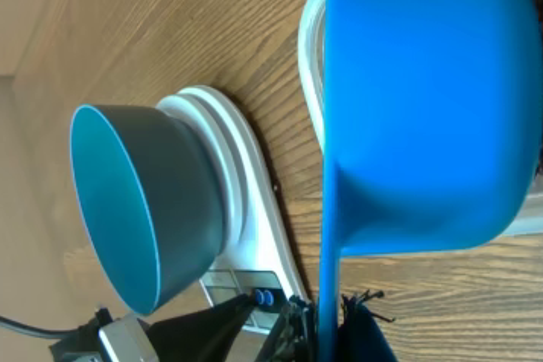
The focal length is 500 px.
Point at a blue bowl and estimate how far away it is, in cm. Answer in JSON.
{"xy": [149, 196], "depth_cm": 31.4}
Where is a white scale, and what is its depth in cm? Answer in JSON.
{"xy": [254, 268], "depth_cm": 39.7}
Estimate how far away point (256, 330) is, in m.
0.431
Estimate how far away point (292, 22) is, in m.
0.333
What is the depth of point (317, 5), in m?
0.209
